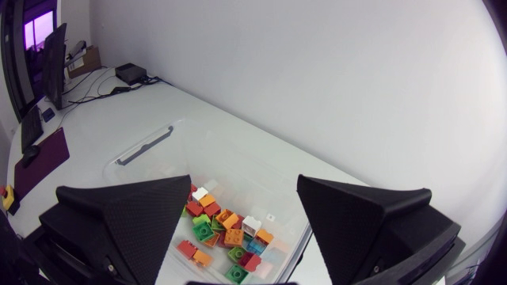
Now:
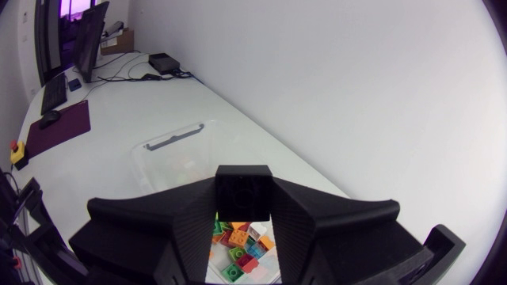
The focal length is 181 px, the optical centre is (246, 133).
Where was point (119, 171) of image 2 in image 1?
hidden
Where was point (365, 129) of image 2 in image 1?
[345, 100]
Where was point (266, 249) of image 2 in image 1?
[266, 243]
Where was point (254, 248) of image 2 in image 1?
[253, 244]
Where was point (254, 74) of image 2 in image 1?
[220, 65]
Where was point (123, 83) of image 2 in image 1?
[94, 102]
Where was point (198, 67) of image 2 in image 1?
[165, 70]
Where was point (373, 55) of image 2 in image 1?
[340, 23]
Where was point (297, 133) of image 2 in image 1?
[275, 116]
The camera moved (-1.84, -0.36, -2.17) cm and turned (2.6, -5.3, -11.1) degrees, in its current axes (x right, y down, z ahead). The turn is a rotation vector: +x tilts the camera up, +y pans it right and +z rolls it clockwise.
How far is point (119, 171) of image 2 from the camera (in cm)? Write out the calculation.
In image 1: hidden, so can't triangulate
Depth by eye ≈ 38.3 cm
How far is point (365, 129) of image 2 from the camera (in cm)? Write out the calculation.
In image 1: (345, 100)
Lens distortion: too large to triangulate
Depth by eye ≈ 42.3 cm
